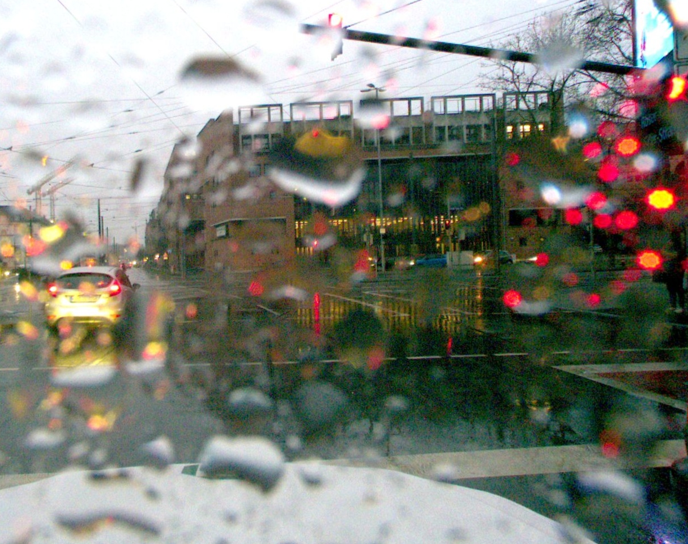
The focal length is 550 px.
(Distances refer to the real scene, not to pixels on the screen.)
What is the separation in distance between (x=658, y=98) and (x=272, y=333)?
10.4 meters

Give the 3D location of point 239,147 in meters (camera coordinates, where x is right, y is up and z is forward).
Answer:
(-13.33, 15.17, 66.36)

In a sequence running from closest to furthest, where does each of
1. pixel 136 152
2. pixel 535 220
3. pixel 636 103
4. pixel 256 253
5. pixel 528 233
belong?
pixel 636 103, pixel 136 152, pixel 256 253, pixel 528 233, pixel 535 220

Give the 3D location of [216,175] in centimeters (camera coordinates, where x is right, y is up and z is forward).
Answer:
(-1772, 1282, 7189)

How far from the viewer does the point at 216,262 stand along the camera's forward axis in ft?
234

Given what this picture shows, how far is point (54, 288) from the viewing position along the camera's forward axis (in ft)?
32.4

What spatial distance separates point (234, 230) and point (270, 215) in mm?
4911

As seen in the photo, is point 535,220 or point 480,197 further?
point 535,220

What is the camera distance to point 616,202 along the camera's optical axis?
49.2 ft

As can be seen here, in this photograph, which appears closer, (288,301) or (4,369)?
(4,369)

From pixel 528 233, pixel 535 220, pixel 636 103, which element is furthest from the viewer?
pixel 535 220

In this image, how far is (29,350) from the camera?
953 centimetres

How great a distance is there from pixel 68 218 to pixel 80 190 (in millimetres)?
663

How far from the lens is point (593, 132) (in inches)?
586

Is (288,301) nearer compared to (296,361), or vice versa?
(296,361)

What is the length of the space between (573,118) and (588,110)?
35cm

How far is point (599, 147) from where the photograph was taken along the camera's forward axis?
1491 cm

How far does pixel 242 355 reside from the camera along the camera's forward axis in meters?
8.41

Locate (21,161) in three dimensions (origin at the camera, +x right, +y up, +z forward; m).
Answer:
(-6.32, 2.14, 9.59)

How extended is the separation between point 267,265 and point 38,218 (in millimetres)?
56194

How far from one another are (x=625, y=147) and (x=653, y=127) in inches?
25.1

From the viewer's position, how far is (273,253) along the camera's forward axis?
218 ft

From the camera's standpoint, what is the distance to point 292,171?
217ft
